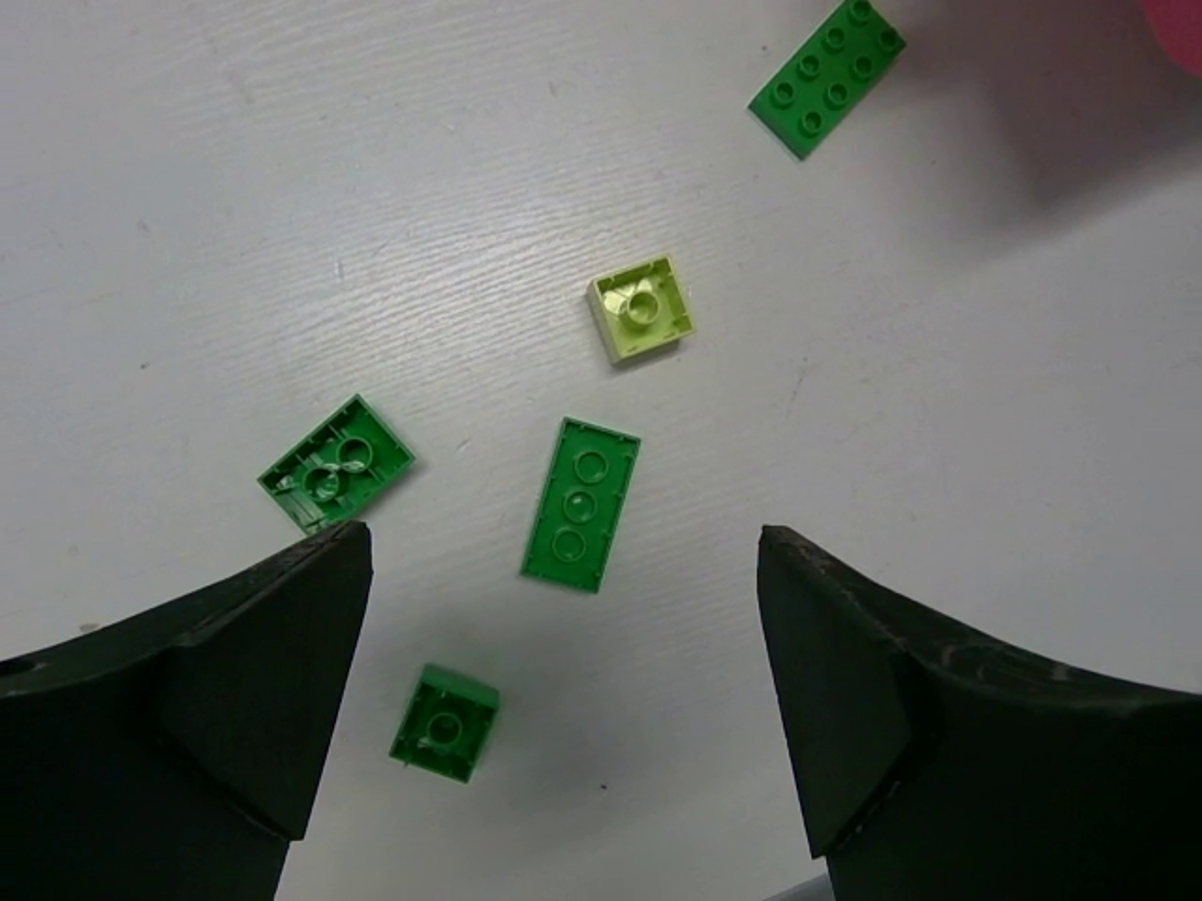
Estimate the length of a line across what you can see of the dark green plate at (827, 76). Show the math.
Real size ≈ 3.3 cm
Opposite edges: (799, 49), (857, 103)
Size in pixels = sqrt((857 - 799)^2 + (103 - 49)^2) = 79 px
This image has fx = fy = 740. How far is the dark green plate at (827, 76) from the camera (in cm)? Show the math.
Depth = focal length * real size / size in pixels = 740 * 3.3 / 79 = 30.9 cm
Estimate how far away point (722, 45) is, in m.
0.302
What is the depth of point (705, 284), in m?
0.304
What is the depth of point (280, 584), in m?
0.108
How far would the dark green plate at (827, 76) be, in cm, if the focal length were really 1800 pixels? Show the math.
Depth = focal length * real size / size in pixels = 1800 * 3.3 / 79 = 75.2 cm
